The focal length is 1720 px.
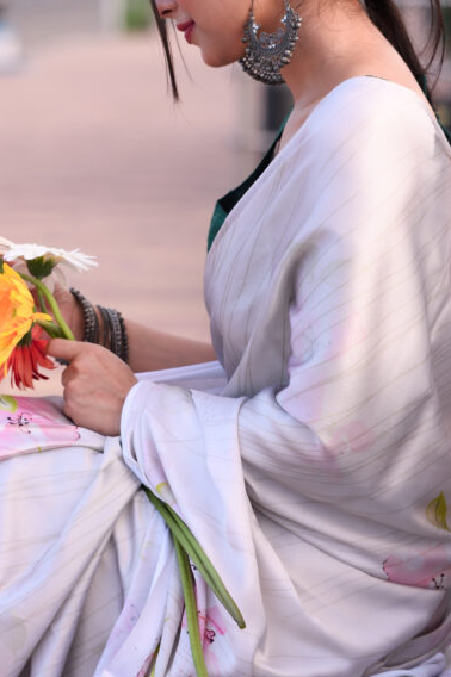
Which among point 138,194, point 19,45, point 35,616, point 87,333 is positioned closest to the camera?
point 35,616

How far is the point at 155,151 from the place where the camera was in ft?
39.4

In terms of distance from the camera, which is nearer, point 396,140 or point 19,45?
point 396,140

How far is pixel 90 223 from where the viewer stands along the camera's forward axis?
333 inches

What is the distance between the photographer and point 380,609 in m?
2.19

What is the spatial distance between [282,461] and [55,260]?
1.61ft

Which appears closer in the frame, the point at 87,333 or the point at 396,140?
the point at 396,140

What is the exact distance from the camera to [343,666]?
7.11ft

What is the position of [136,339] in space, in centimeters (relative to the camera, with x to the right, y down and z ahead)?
(-14, 0, 266)

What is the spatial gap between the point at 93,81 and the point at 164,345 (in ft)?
57.0

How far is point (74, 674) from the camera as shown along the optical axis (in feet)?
6.96

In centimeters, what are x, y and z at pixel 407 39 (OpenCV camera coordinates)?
(25, -41, 234)

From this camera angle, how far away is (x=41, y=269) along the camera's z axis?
237 centimetres

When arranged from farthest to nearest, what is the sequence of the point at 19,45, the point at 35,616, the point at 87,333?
1. the point at 19,45
2. the point at 87,333
3. the point at 35,616

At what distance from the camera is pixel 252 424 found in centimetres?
210

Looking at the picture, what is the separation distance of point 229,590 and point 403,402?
1.00 ft

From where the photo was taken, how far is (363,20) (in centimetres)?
228

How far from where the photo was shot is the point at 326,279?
6.69ft

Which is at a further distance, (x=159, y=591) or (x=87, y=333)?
(x=87, y=333)

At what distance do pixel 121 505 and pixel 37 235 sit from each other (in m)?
6.03

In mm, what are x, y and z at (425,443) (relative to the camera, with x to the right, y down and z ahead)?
(245, 128, 2145)

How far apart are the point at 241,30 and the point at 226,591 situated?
0.73m

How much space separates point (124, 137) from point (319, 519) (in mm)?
11044
